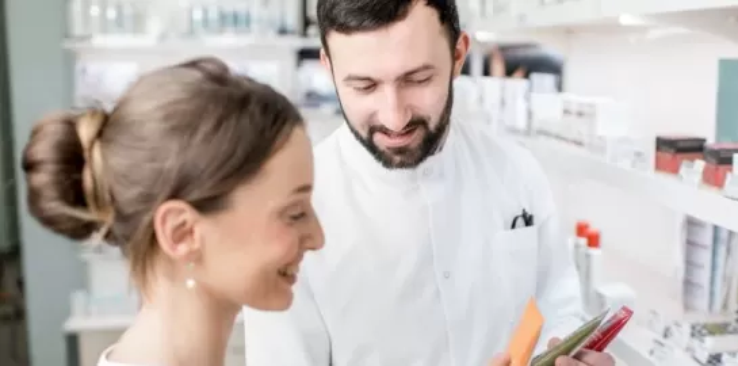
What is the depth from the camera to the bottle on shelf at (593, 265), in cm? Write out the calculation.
Opposite edges: (592, 227), (594, 314)
Actual size across the view ≈ 18.5 cm
Size in the image = √((594 - 592)² + (314 - 227)²) = 87 px
Focal length ≈ 820 px
Depth = focal length × actual size / size in the image = 820 × 18.5 / 87 = 174.4 cm
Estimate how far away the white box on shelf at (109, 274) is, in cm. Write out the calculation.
Opposite edges: (105, 244), (105, 298)
Actual size across the view ≈ 19.4 cm
Size in the image = 298 - 244 = 54 px
Depth = focal length × actual size / size in the image = 820 × 19.4 / 54 = 294.6 cm
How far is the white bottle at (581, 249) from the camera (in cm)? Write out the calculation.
Opposite edges: (585, 220), (577, 271)
Actual size across the view ≈ 11.4 cm
Size in the image = √((585 - 577)² + (271 - 220)²) = 52 px
Depth = focal length × actual size / size in the image = 820 × 11.4 / 52 = 179.8 cm
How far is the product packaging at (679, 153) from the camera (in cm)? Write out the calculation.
Opposite edges: (654, 156), (703, 156)
Actual size across the view ≈ 8.0 cm
Size in the image = 703 - 654 = 49 px
Depth = focal length × actual size / size in the image = 820 × 8.0 / 49 = 133.9 cm
